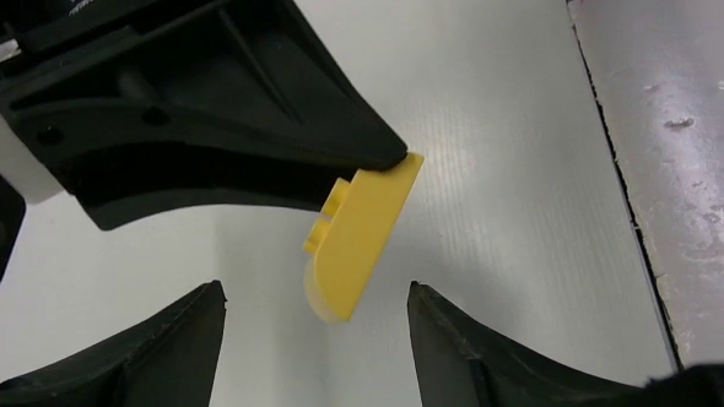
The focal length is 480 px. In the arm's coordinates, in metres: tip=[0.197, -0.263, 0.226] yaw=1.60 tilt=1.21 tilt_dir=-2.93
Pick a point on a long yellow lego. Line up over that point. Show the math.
Long yellow lego: pixel (346, 242)
Going straight down, the gripper lands at: (319, 298)
Offset right in the picture ≈ 0.009 m
Offset up in the picture ≈ 0.018 m
Picture right, in the arm's axes = (cos(yaw), sin(yaw)) = (cos(1.60), sin(1.60)) = (-0.029, 1.000)
Picture up, in the arm's axes = (-sin(yaw), cos(yaw)) = (-1.000, -0.029)
Move = offset right × picture right + offset up × picture up = 0.009 × (-0.029, 1.000) + 0.018 × (-1.000, -0.029) = (-0.018, 0.008) m
New position = tip + move = (0.197, -0.263) + (-0.018, 0.008) = (0.179, -0.255) m
Distance to move = √((-0.018)² + 0.008²) = 0.01970 m
Lined up before moving (within 0.02 m)? 0.01970 < 0.02, so yes
